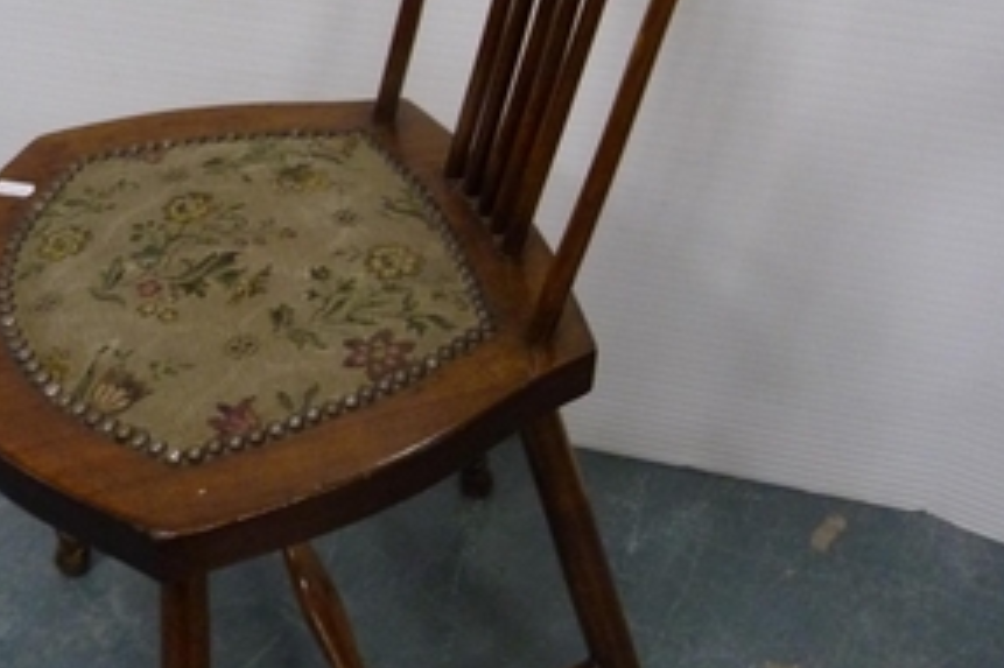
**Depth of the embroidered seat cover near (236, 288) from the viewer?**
0.990 m

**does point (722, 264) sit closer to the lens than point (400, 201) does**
no

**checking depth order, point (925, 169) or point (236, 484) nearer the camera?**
point (236, 484)

